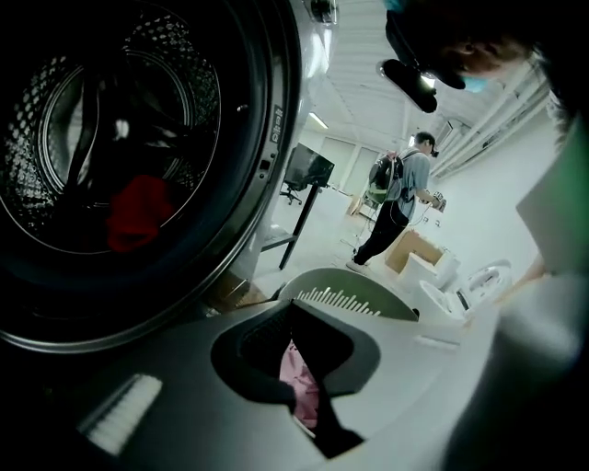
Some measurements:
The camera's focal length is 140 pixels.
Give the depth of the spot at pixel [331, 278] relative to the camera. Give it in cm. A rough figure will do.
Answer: Roughly 31 centimeters from the viewpoint.
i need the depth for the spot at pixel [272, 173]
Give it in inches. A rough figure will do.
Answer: Depth: 10 inches.
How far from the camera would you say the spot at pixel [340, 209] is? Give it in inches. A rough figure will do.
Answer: Depth: 117 inches.
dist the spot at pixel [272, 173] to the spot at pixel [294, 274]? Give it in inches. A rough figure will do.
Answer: Close to 39 inches.
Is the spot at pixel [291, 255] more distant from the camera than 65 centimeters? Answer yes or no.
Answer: Yes.
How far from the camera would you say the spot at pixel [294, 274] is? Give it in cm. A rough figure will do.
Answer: Looks like 112 centimeters.
